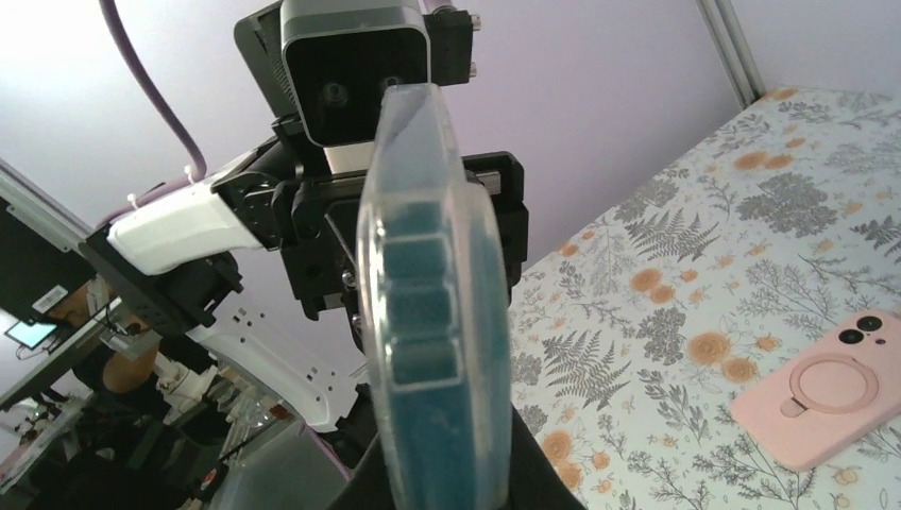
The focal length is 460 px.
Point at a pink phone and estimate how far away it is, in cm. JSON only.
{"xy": [830, 395], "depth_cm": 36.6}
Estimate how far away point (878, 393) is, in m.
0.347
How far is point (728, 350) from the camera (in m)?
0.462
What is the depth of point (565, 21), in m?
0.704
